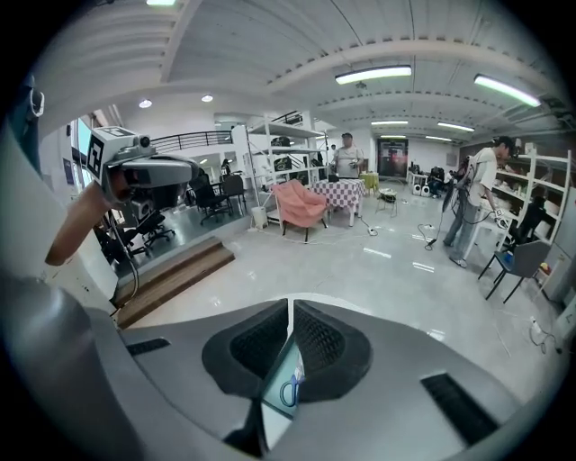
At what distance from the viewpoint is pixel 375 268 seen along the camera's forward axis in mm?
2162

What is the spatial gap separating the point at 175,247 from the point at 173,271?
0.761m

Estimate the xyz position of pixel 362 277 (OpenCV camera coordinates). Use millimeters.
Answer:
(1192, 707, 2050)

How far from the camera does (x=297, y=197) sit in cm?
360.8

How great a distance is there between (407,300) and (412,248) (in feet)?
4.999

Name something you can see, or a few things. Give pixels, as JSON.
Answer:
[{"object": "blue scissors", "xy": [288, 393]}]

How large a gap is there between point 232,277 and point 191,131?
13.711 m

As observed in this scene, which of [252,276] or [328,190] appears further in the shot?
[328,190]

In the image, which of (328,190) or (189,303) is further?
(328,190)

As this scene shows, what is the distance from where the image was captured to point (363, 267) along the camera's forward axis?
2239 millimetres

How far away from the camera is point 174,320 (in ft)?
5.146

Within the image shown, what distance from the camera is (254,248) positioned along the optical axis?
3230 mm

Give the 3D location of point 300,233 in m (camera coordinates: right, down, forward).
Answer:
(0.276, -0.032, 3.665)

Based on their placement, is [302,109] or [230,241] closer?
[230,241]

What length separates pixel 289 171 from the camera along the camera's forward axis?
3.767 metres

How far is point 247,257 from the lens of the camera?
2.949 metres

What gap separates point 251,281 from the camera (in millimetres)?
2285

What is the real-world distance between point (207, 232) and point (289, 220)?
224.4cm
